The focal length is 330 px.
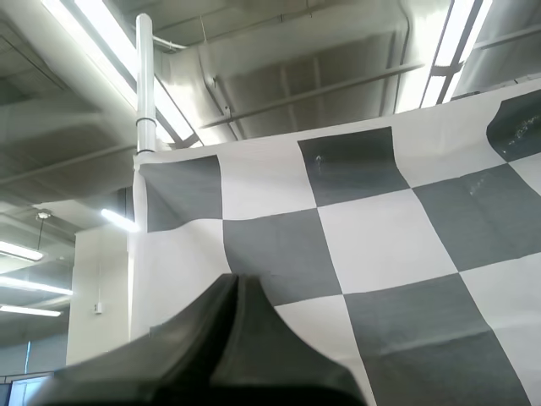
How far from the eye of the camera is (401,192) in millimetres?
525

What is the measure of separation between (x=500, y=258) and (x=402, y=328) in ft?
0.532

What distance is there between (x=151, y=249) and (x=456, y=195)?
1.592 feet

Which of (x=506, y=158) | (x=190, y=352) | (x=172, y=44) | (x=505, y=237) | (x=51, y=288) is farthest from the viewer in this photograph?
(x=51, y=288)

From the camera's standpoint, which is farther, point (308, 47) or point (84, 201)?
point (84, 201)

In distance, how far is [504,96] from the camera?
0.488 m

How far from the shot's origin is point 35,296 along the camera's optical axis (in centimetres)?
468.5

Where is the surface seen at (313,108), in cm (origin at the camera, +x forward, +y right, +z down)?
(253.9, 28.3, -72.3)

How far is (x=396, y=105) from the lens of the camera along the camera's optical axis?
2.697 metres

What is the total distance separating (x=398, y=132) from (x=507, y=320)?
312 millimetres

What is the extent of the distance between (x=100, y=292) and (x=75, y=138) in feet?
8.185

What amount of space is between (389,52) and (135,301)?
2.203 m

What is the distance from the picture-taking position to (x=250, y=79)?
2.145 metres

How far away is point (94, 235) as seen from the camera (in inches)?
170.54

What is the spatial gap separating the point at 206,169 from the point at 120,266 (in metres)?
4.090

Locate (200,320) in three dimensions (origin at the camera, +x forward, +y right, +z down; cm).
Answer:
(7.8, -1.8, 2.8)

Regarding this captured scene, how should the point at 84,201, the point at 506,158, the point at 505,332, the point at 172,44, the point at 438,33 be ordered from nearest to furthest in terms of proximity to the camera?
the point at 505,332 < the point at 506,158 < the point at 438,33 < the point at 172,44 < the point at 84,201

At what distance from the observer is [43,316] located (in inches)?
190.61

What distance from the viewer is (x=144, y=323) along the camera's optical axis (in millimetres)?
486

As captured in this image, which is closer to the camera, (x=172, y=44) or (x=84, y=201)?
(x=172, y=44)

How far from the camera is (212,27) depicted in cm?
216.7

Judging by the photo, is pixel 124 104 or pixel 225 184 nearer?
pixel 225 184

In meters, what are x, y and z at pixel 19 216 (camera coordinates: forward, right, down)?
(3.582, -2.837, 0.152)
